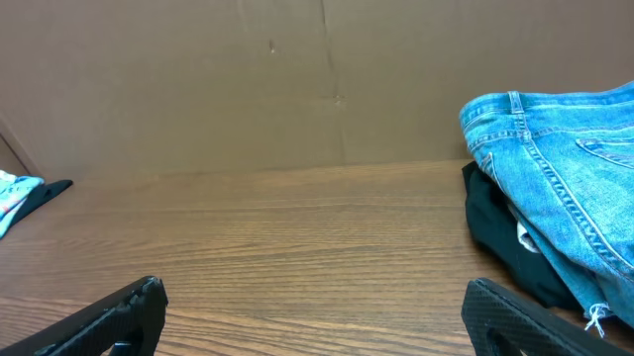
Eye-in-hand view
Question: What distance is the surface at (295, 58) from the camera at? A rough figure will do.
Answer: The depth is 22 in.

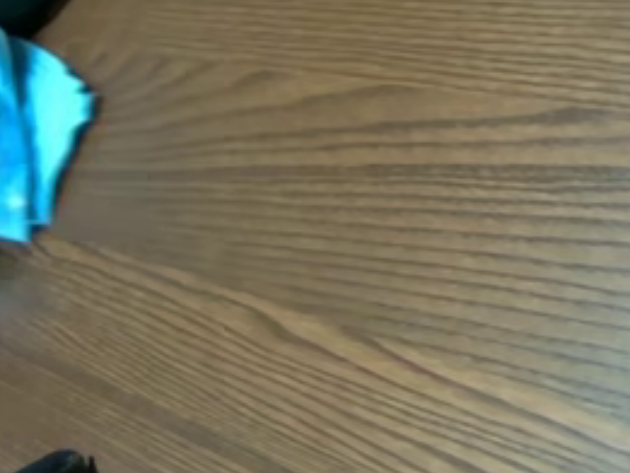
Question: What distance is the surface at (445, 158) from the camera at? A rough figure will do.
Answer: The depth is 14 in.

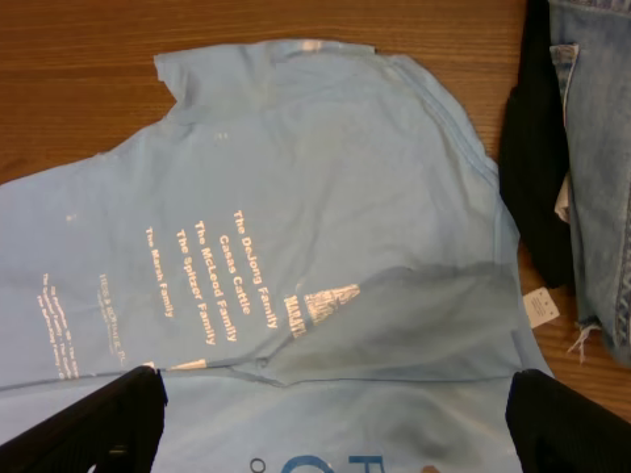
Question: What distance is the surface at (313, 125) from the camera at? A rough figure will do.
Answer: The depth is 15 in.

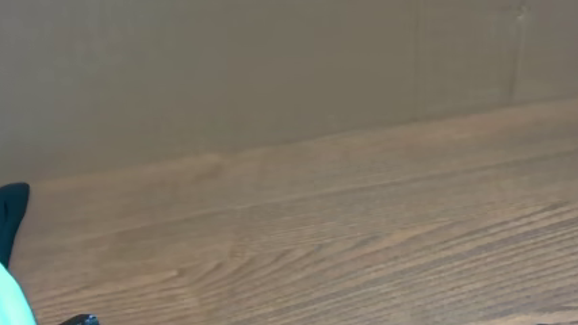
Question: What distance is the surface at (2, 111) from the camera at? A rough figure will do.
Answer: The depth is 23 in.

